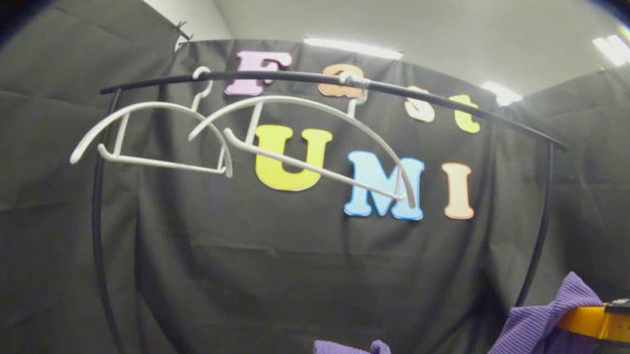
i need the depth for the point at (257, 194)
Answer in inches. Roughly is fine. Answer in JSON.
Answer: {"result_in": 39}
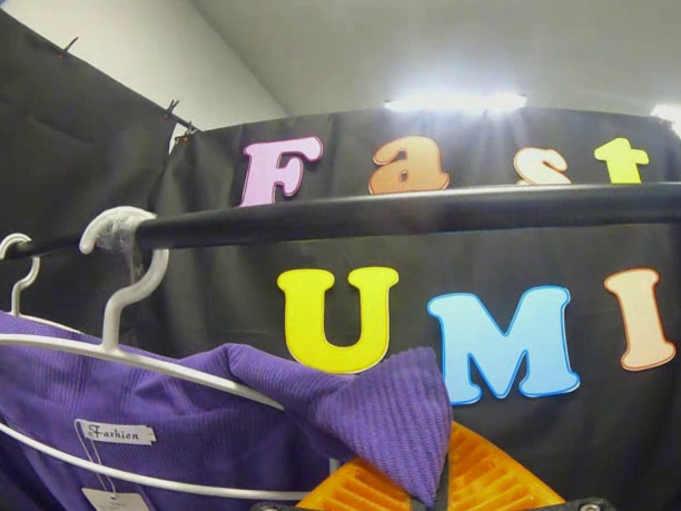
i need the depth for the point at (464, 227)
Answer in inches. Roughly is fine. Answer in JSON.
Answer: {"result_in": 5}
